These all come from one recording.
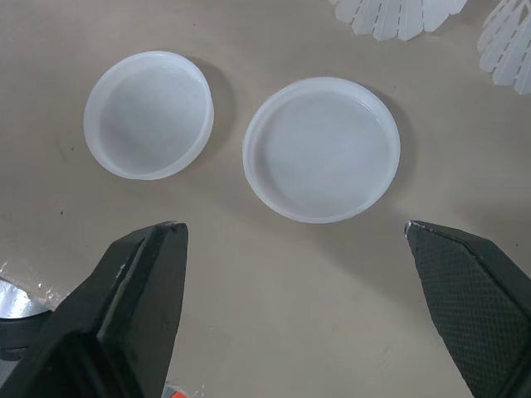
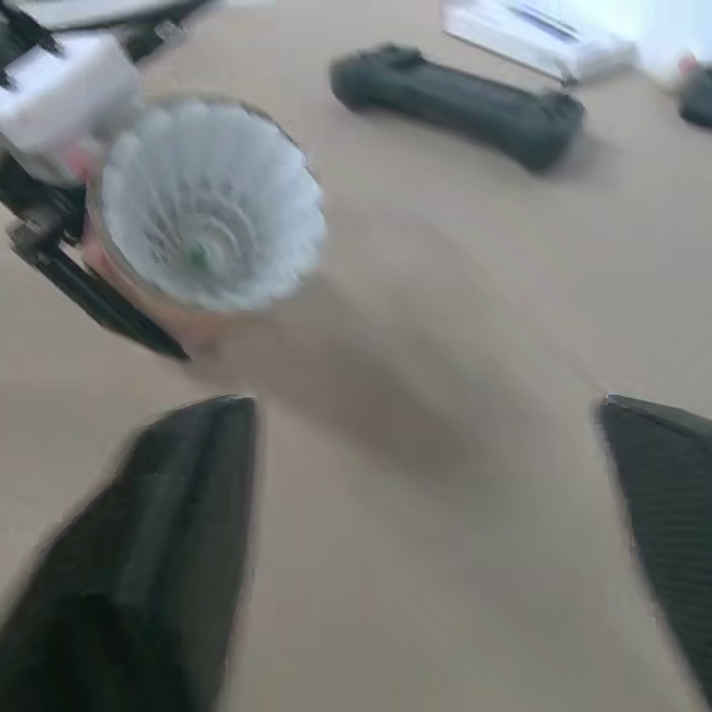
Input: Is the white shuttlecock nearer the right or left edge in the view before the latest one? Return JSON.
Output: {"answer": "right"}
